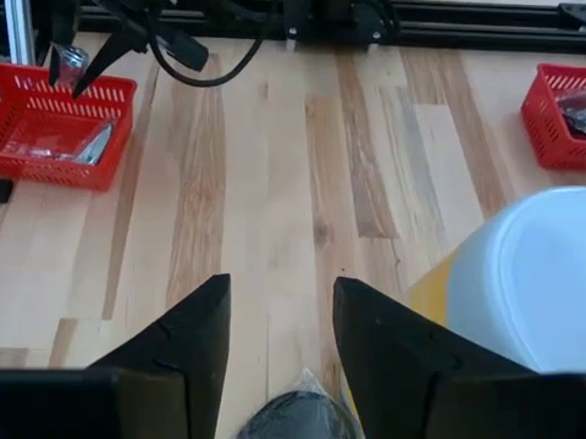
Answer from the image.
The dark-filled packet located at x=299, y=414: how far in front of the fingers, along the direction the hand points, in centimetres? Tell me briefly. That'd be 13.0 centimetres.
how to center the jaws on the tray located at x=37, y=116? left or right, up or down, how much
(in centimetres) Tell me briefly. 24.5 centimetres to the left and 0.9 centimetres up.
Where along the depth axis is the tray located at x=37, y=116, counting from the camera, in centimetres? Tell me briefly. Approximately 44.4 centimetres.
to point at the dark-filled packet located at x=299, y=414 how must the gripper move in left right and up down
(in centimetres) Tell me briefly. Roughly 3.0 centimetres to the right and 18.3 centimetres down.
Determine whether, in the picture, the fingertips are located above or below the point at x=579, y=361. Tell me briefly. In the picture, the fingertips are above the point at x=579, y=361.
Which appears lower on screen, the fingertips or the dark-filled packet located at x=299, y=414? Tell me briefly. In the photo, the dark-filled packet located at x=299, y=414 appears lower than the fingertips.
